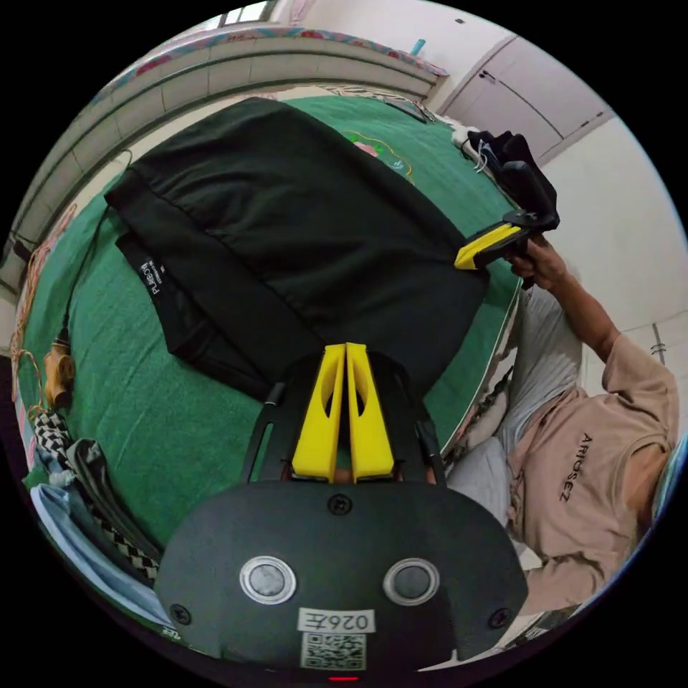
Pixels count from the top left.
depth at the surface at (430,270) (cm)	27.0
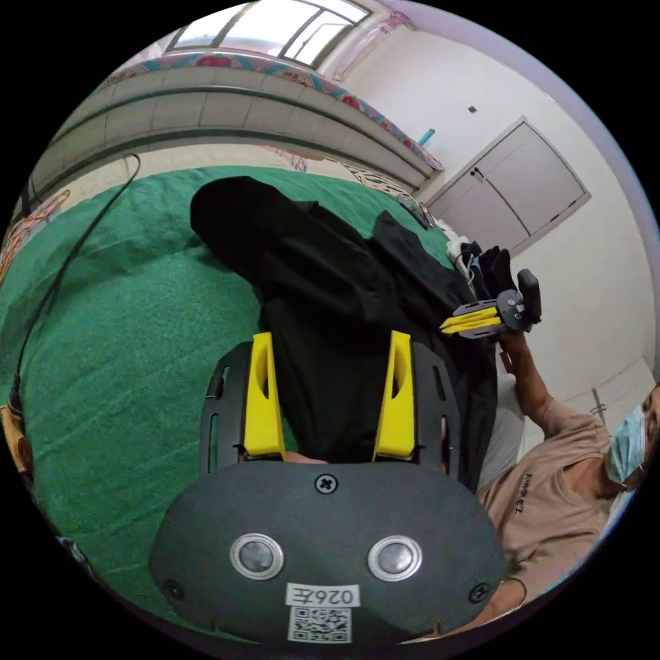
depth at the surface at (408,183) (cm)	178.8
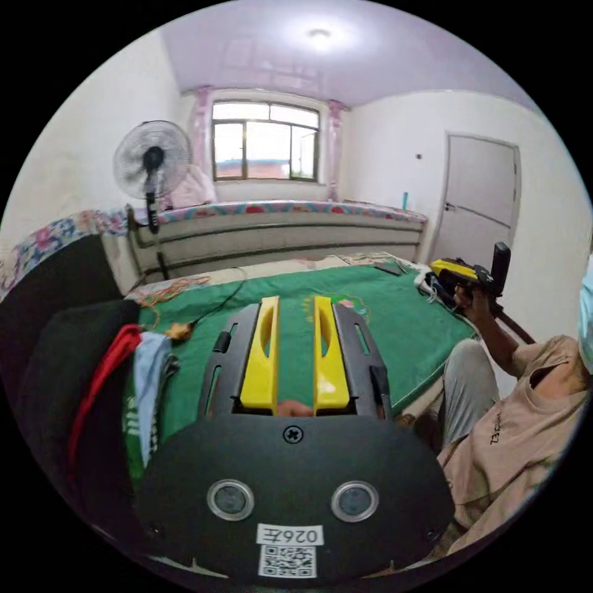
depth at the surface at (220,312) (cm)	68.7
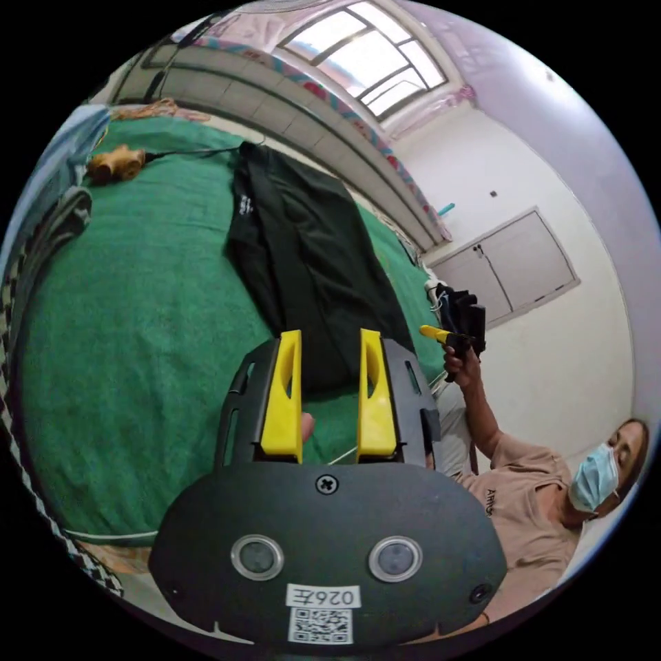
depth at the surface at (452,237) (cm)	234.7
